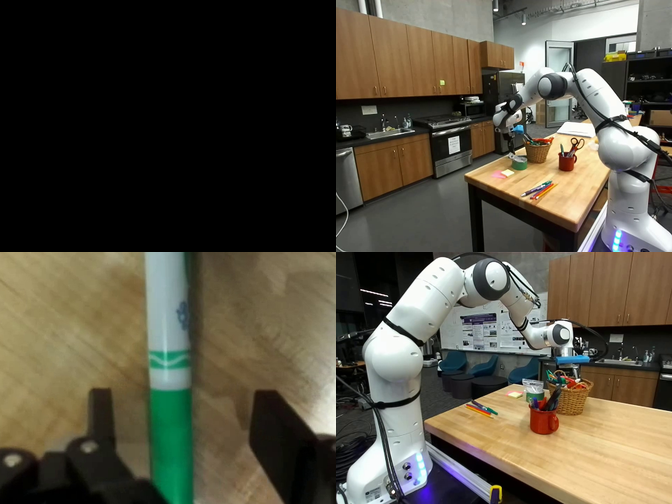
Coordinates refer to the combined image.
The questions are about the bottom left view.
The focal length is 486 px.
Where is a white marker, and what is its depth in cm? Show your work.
Location: (167, 281)
Endpoints: (146, 324), (191, 323)
Span in pixels = √((191 - 146)² + (324 - 323)²) = 45 px
Actual span ≈ 1.5 cm
Depth = focal length × actual span / span in pixels = 486 × 1.5 / 45 = 16.2 cm
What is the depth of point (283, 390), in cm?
17.7
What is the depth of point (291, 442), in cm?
13.6
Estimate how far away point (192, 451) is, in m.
0.183
